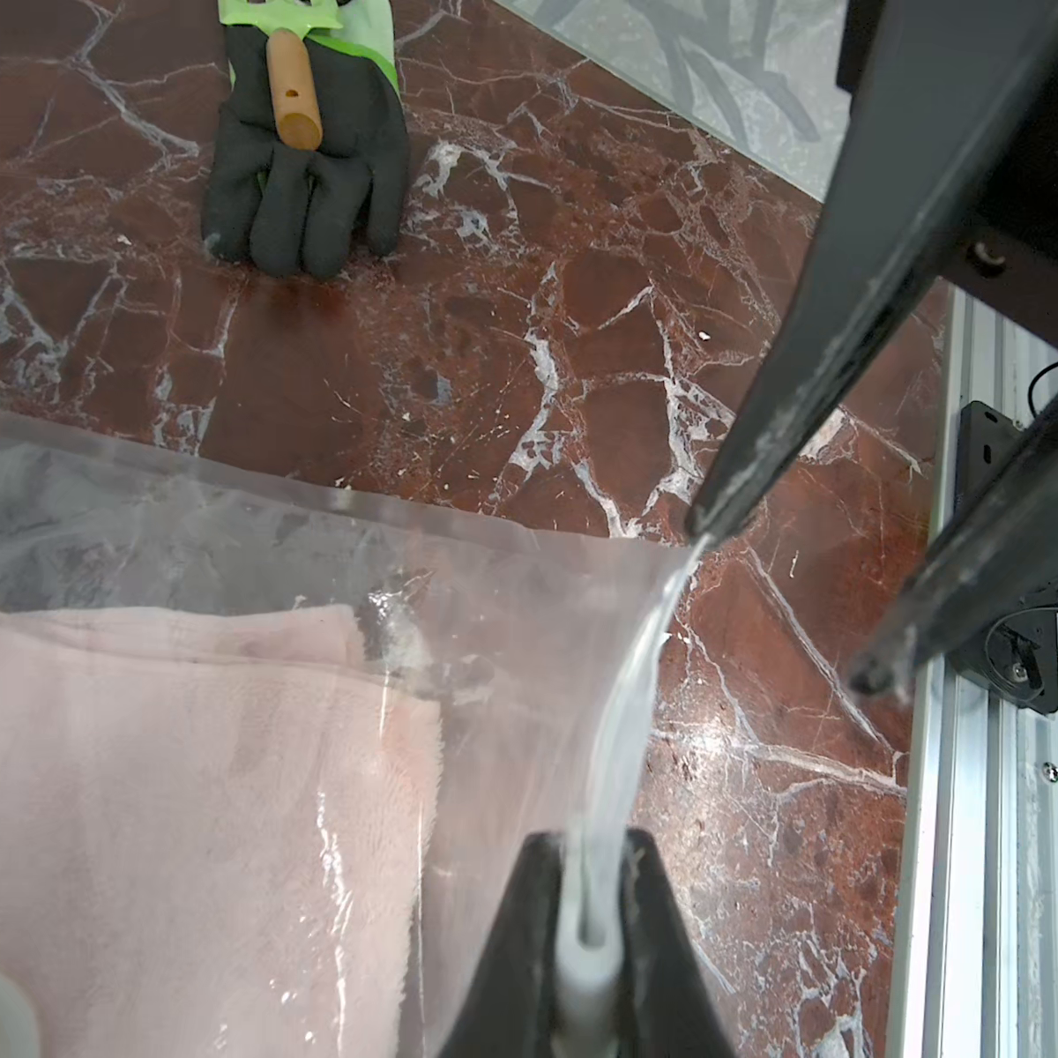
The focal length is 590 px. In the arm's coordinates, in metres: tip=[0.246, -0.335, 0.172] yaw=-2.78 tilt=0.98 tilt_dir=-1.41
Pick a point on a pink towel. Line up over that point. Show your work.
Pink towel: at (120, 806)
Spot straight below the gripper: (590, 859)
Gap right in the image ≈ -0.110 m
Gap up in the image ≈ 0.013 m
Image right, in the arm's axes = (cos(yaw), sin(yaw)) = (cos(-2.78), sin(-2.78)) = (-0.935, -0.354)
Image up, in the arm's axes = (-sin(yaw), cos(yaw)) = (0.354, -0.935)
Move = gap right * image right + gap up * image up = -0.110 * (-0.935, -0.354) + 0.013 * (0.354, -0.935) = (0.107, 0.027) m
New position = tip + move = (0.246, -0.335) + (0.107, 0.027) = (0.353, -0.308) m
Distance to move = sqrt(0.107^2 + 0.027^2) = 0.110 m
Lined up before moving (within 0.02 m)? 0.110 >= 0.02, so no
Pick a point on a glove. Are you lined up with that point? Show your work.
Glove: at (285, 200)
Spot straight below the gripper: (590, 859)
Gap right in the image ≈ -0.125 m
Gap up in the image ≈ 0.279 m
Image right, in the arm's axes = (cos(yaw), sin(yaw)) = (cos(-2.78), sin(-2.78)) = (-0.935, -0.354)
Image up, in the arm's axes = (-sin(yaw), cos(yaw)) = (0.354, -0.935)
Move = gap right * image right + gap up * image up = -0.125 * (-0.935, -0.354) + 0.279 * (0.354, -0.935) = (0.216, -0.217) m
New position = tip + move = (0.246, -0.335) + (0.216, -0.217) = (0.462, -0.552) m
Distance to move = sqrt(0.216^2 + (-0.217)^2) = 0.306 m
Lined up (within 0.02 m)? 0.306 >= 0.02, so no
